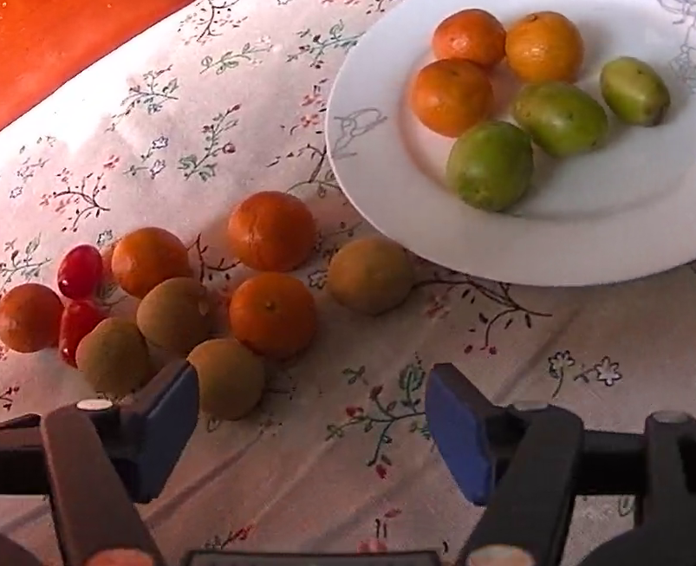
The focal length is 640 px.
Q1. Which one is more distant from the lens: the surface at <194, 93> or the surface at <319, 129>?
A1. The surface at <194, 93>.

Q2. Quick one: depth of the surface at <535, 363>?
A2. 19.7 cm.

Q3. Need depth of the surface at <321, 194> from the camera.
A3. 27.0 cm.

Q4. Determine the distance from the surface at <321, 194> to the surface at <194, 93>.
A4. 12.8 cm.

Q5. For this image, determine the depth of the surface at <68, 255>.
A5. 27.2 cm.

